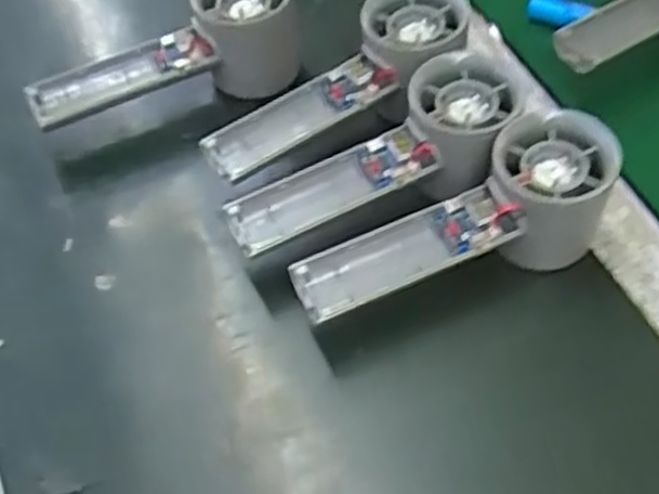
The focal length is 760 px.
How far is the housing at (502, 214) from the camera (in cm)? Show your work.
Edge pixels: (310, 324), (610, 130)
Real size ≈ 17.2 cm
Size in pixels = √((610 − 310)² + (324 − 130)²) = 357 px
Depth = focal length × real size / size in pixels = 760 × 17.2 / 357 = 36.6 cm
